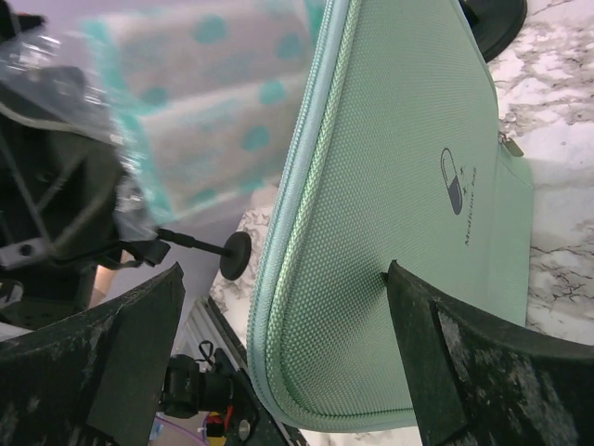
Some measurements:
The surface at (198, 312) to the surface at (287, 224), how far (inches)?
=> ~32.1 in
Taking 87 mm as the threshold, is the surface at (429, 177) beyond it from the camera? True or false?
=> true
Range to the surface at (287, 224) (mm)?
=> ~115 mm
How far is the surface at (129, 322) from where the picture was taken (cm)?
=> ~10.0 cm
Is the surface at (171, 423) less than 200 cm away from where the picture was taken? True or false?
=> true
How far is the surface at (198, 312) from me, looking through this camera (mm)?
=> ~867 mm
